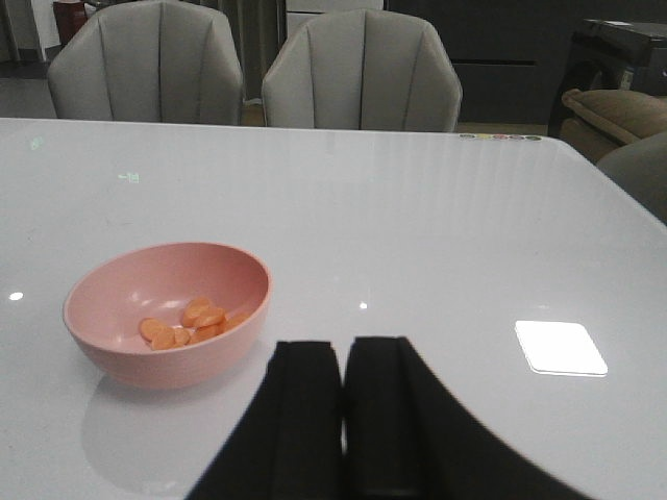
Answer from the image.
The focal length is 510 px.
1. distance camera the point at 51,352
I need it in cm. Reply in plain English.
The picture puts the point at 51,352 at a depth of 38.0 cm.
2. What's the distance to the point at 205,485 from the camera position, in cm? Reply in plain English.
In camera coordinates, the point at 205,485 has a depth of 7.1 cm.
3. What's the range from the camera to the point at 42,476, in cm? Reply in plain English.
The z-distance from the camera to the point at 42,476 is 28.9 cm.
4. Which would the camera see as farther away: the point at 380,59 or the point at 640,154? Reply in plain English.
In terms of distance to the camera, between the point at 380,59 and the point at 640,154 the larger belongs to the point at 380,59.
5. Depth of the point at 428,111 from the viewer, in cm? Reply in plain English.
From where the picture was taken, the point at 428,111 is about 122.6 cm away.
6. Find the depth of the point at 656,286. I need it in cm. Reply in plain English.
Relative to the camera, the point at 656,286 sits at a depth of 48.0 cm.
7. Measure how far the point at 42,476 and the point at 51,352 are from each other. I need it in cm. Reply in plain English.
A straight line from the point at 42,476 to the point at 51,352 would be 11.2 cm long.
